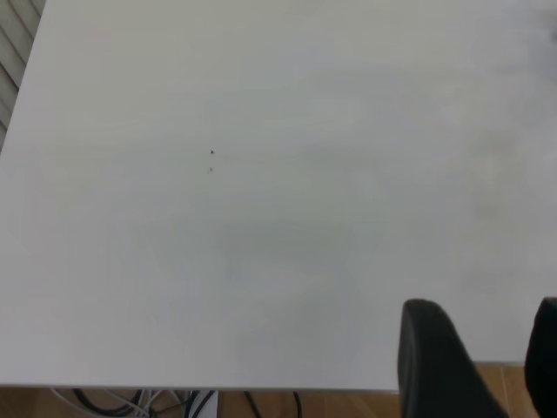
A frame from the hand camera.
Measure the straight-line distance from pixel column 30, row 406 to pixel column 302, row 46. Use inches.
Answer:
37.6 in.
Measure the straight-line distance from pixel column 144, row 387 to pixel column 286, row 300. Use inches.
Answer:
5.6 in.
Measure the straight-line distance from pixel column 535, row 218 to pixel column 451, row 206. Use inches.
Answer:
3.1 in.
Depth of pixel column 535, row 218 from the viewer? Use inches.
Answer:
20.3 in.
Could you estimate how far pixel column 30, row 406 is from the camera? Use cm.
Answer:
112.5 cm.
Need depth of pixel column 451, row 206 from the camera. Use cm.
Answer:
52.3 cm.
